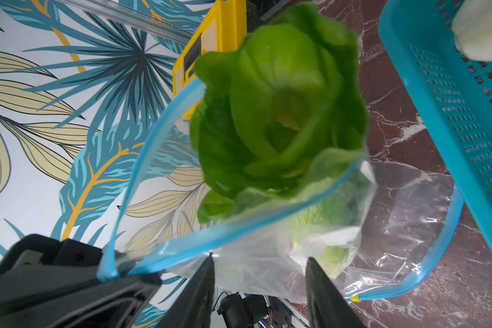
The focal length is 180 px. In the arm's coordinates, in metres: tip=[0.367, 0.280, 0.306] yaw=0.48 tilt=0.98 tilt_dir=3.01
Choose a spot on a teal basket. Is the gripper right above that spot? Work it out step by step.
Teal basket: at (467, 94)
Spot straight below the gripper: (407, 202)
Gap right in the image ≈ 0.064 m
Gap up in the image ≈ 0.134 m
Image right, in the arm's axes = (cos(yaw), sin(yaw)) = (cos(0.48), sin(0.48)) = (0.887, 0.462)
Image up, in the arm's axes = (-sin(yaw), cos(yaw)) = (-0.462, 0.887)
Move = gap right × image right + gap up × image up = 0.064 × (0.887, 0.462) + 0.134 × (-0.462, 0.887) = (-0.005, 0.148) m
Target = tip + move = (0.367, 0.280) + (-0.005, 0.148) = (0.362, 0.428) m
Distance to move = √((-0.005)² + 0.148²) = 0.148 m
Lined up (within 0.02 m)? 0.148 ≥ 0.02, so no
